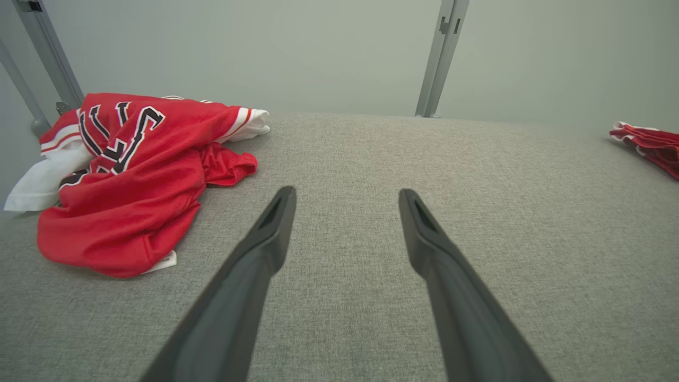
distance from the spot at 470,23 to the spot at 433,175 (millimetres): 559
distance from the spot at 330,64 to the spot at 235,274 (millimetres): 680
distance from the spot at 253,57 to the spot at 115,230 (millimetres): 585
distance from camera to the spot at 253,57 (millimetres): 645
